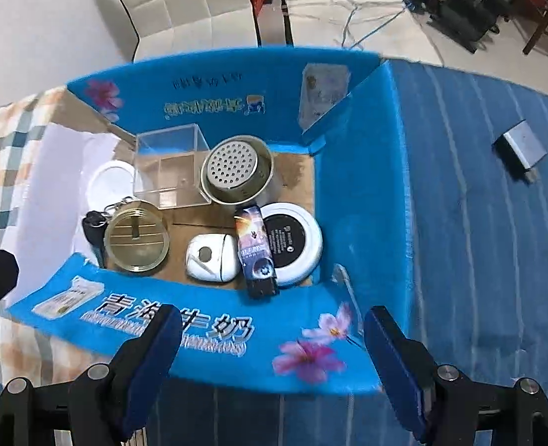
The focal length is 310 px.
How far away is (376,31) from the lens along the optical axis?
72.2 cm

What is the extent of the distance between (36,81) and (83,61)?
0.782 feet

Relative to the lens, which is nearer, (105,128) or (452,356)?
(452,356)

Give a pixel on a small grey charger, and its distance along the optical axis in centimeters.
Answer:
(521, 150), 26.6 centimeters

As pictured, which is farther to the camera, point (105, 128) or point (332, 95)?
point (105, 128)

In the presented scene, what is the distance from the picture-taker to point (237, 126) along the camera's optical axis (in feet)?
0.992

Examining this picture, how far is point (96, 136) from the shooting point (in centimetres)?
30.5

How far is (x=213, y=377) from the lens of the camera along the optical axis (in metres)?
0.170

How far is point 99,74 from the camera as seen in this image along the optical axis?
9.87 inches

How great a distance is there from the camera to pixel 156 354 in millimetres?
87

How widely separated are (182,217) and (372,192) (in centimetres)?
19.8

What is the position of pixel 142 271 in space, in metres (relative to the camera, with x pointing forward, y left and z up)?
(0.300, 0.139, -0.051)

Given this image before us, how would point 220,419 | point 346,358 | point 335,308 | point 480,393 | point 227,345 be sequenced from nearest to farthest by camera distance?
1. point 480,393
2. point 346,358
3. point 227,345
4. point 335,308
5. point 220,419

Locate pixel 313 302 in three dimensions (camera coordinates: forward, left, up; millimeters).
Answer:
(248, -33, -66)

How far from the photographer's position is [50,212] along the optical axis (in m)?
0.262

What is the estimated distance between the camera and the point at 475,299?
0.856ft

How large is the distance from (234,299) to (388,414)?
0.193 metres

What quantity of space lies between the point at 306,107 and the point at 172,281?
8.41 inches
